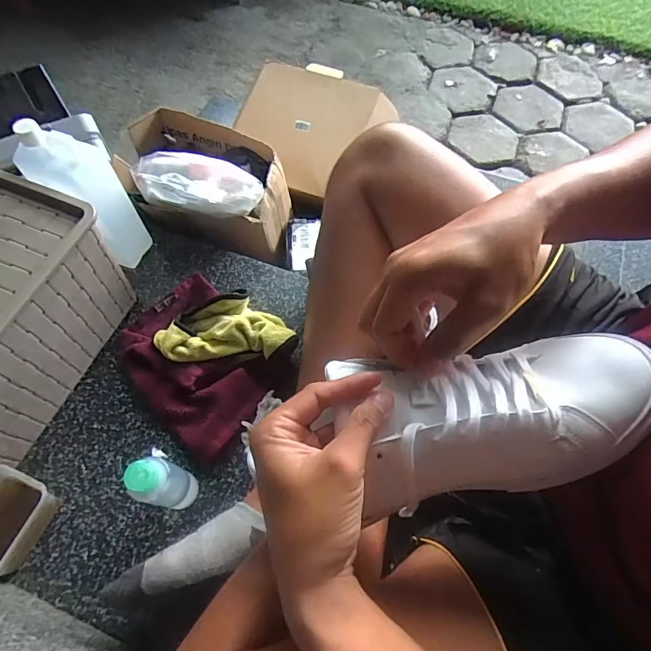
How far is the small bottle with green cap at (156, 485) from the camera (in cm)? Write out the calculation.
Opposite edges: (123, 475), (198, 490)
True size ~ 8.4 cm
Apparent size = sqrt((198 - 123)**2 + (490 - 475)**2) = 76 px
Focal length ~ 440 px
Depth = focal length * true size / apparent size = 440 * 8.4 / 76 = 48.6 cm
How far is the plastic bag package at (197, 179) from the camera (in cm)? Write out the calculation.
Opposite edges: (131, 170), (263, 195)
True size ~ 18.9 cm
Apparent size = sqrt((263 - 131)**2 + (195 - 170)**2) = 134 px
Depth = focal length * true size / apparent size = 440 * 18.9 / 134 = 62.1 cm
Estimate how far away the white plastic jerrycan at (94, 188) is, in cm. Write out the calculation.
Opposite edges: (15, 122), (150, 247)
True size ~ 25.6 cm
Apparent size = sqrt((150 - 15)**2 + (247 - 122)**2) = 184 px
Depth = focal length * true size / apparent size = 440 * 25.6 / 184 = 61.2 cm
